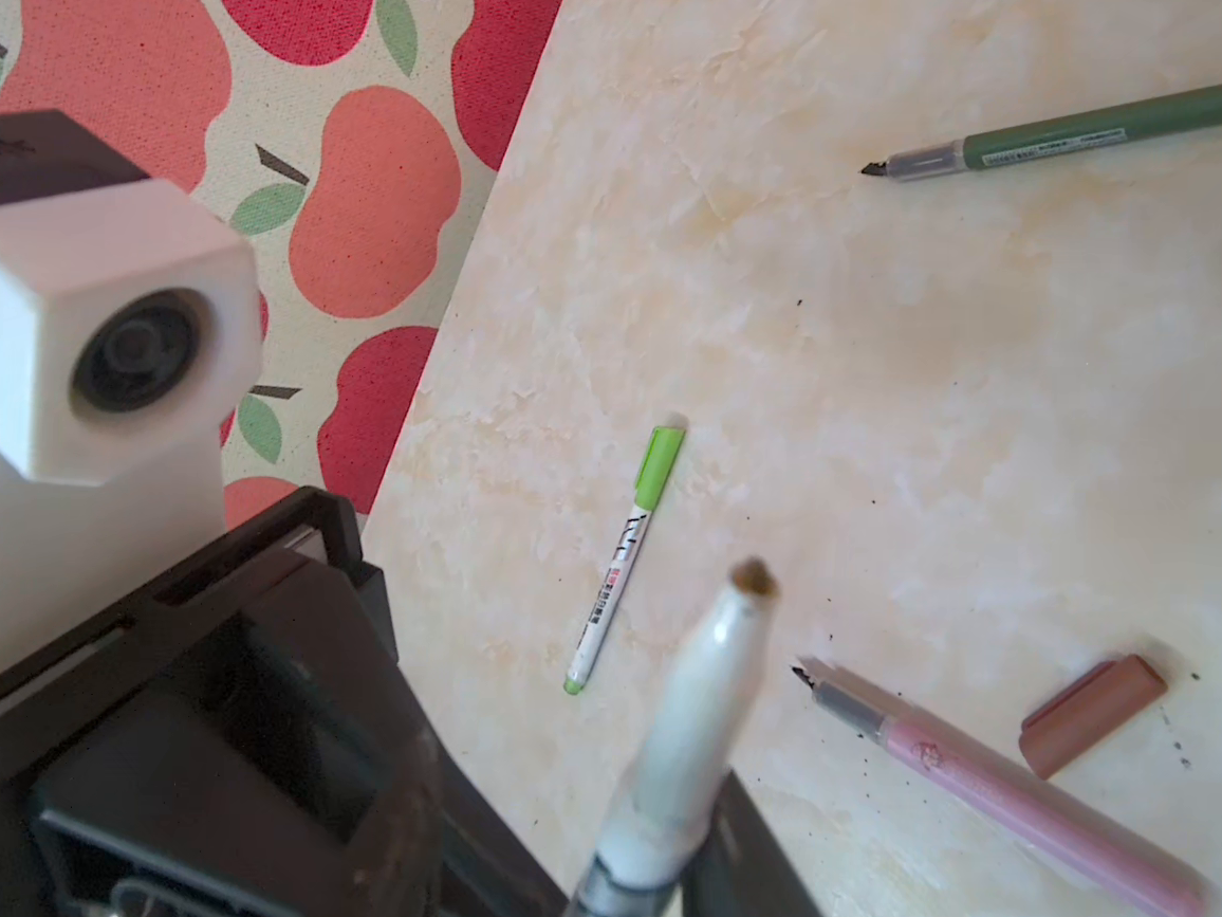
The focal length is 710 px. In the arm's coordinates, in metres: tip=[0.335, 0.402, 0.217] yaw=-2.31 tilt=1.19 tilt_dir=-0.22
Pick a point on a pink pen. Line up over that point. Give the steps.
Pink pen: at (1126, 873)
Where the gripper would land: (1069, 759)
Gap right in the image ~ 0.005 m
Gap up in the image ~ -0.025 m
Image right, in the arm's axes = (cos(yaw), sin(yaw)) = (cos(-2.31), sin(-2.31)) = (-0.674, -0.739)
Image up, in the arm's axes = (-sin(yaw), cos(yaw)) = (0.739, -0.674)
Move = gap right * image right + gap up * image up = 0.005 * (-0.674, -0.739) + (-0.025) * (0.739, -0.674) = (-0.022, 0.013) m
Target = tip + move = (0.335, 0.402) + (-0.022, 0.013) = (0.313, 0.415) m
Distance to move = sqrt((-0.022)**2 + 0.013**2) = 0.026 m
Lined up to begin with (within 0.02 m)? 0.026 >= 0.02, so no
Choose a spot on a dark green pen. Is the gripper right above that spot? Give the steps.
Dark green pen: at (1210, 106)
Where the gripper would land: (1069, 759)
Gap right in the image ~ 0.089 m
Gap up in the image ~ 0.164 m
Image right, in the arm's axes = (cos(yaw), sin(yaw)) = (cos(-2.31), sin(-2.31)) = (-0.674, -0.739)
Image up, in the arm's axes = (-sin(yaw), cos(yaw)) = (0.739, -0.674)
Move = gap right * image right + gap up * image up = 0.089 * (-0.674, -0.739) + 0.164 * (0.739, -0.674) = (0.061, -0.176) m
Target = tip + move = (0.335, 0.402) + (0.061, -0.176) = (0.396, 0.226) m
Distance to move = sqrt(0.061**2 + (-0.176)**2) = 0.186 m
Lined up (within 0.02 m)? 0.186 >= 0.02, so no
